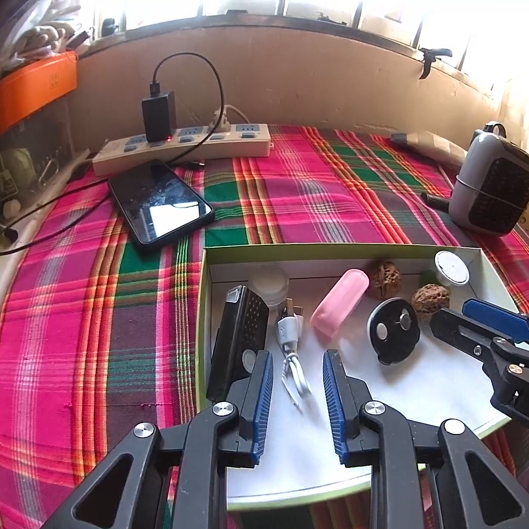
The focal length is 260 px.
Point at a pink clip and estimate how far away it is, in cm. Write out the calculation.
Pixel: (345, 294)
Edges: (328, 292), (352, 310)
Apparent size = sqrt((352 - 328)**2 + (310 - 292)**2) = 30 px
Real size ~ 1.8 cm
Distance from the camera = focal length * real size / apparent size = 260 * 1.8 / 30 = 15.6 cm
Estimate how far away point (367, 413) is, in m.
0.075
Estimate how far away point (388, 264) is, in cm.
18.4
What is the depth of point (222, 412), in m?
0.076
